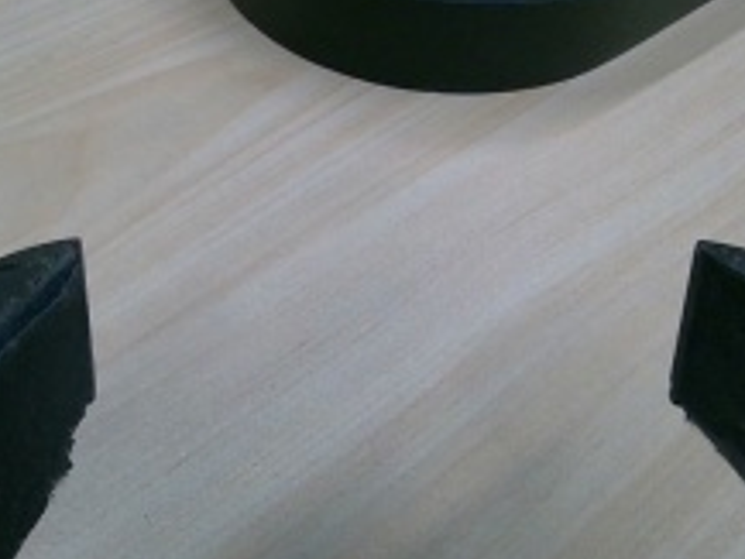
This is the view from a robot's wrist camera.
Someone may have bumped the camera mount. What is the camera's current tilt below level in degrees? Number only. 58
